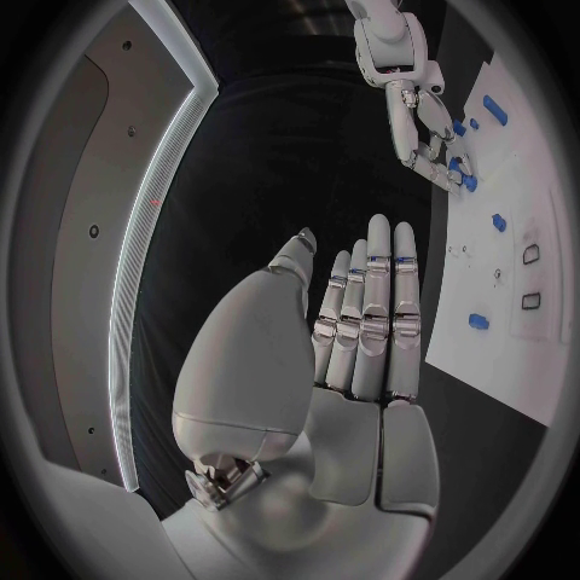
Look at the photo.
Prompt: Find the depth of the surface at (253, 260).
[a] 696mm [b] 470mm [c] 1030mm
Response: [a]

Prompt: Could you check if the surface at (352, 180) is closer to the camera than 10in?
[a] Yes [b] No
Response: [b]

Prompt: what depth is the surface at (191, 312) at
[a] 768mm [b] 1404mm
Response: [a]

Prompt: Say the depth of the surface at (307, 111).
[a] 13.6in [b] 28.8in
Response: [b]

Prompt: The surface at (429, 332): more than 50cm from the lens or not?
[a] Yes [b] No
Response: [b]

